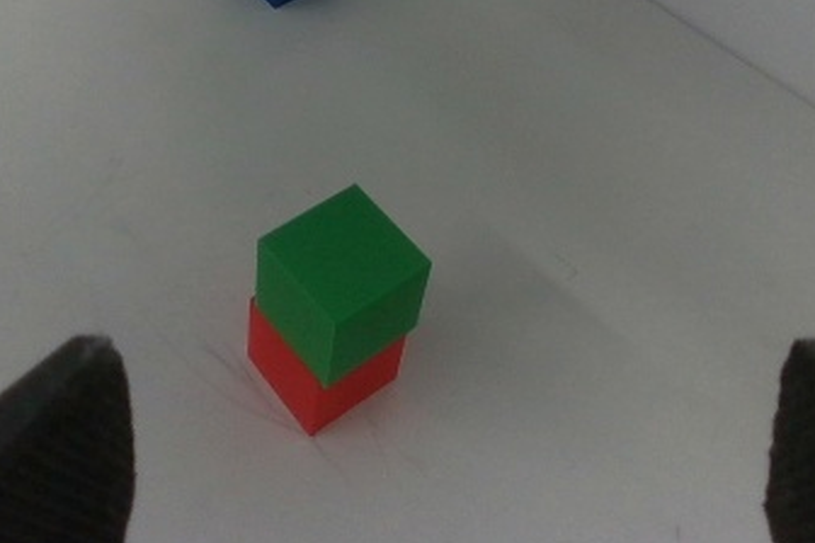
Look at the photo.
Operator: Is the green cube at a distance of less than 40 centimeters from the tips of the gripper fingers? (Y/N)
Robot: Y.
